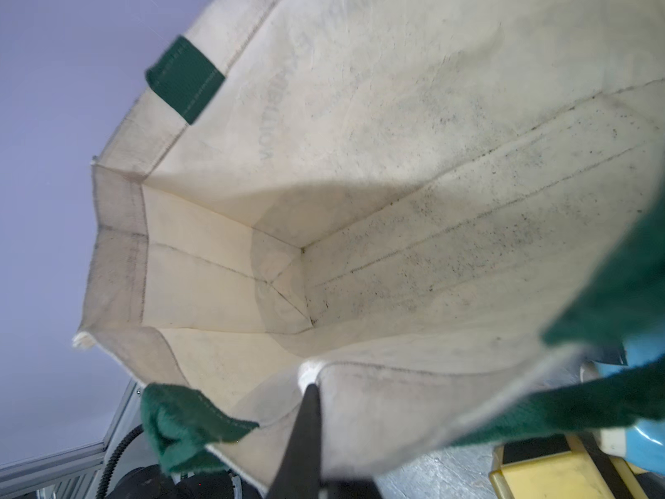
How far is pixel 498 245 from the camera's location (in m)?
0.225

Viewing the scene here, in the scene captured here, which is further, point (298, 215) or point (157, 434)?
point (298, 215)

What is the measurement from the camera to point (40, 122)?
292 millimetres

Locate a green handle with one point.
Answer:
(654, 279)

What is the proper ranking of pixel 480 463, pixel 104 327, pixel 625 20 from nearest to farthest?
pixel 104 327, pixel 625 20, pixel 480 463

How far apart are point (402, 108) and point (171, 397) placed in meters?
0.217

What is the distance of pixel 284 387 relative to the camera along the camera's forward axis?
14.1 centimetres

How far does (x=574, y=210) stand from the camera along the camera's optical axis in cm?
20.4

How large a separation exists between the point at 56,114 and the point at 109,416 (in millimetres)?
576

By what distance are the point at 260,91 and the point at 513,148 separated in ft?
0.651

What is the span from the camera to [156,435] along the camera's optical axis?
109 mm

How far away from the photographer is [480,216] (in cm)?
23.5

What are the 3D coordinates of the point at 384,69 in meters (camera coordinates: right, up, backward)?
(0.033, 0.109, -0.182)

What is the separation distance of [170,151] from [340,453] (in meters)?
0.188

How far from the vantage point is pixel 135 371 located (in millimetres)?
128

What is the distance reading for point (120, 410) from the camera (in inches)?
21.11

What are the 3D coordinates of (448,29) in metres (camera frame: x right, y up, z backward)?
(0.069, 0.124, -0.169)

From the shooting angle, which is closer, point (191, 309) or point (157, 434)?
point (157, 434)
